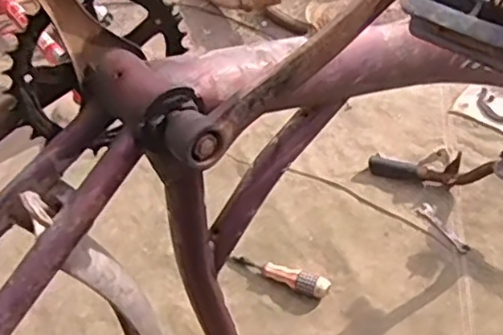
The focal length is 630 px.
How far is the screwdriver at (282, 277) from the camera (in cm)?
101.7
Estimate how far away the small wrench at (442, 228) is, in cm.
107.9
